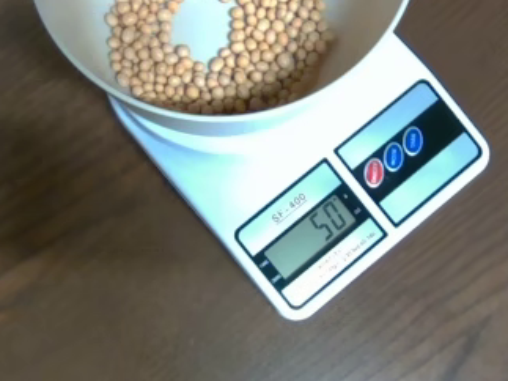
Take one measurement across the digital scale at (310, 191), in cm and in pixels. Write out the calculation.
True span ≈ 15.4 cm
Opposite edges: (200, 216), (404, 45)
Span in pixels = sqrt((404 - 200)^2 + (216 - 45)^2) = 266 px
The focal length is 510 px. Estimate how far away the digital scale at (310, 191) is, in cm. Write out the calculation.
Distance = focal length * true span / span in pixels = 510 * 15.4 / 266 = 29.5 cm
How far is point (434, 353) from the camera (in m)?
0.294
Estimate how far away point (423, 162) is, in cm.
29.0
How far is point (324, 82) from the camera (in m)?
0.254
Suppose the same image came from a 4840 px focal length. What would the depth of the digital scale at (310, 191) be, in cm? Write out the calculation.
Distance = focal length * true span / span in pixels = 4840 * 15.4 / 266 = 280.2 cm
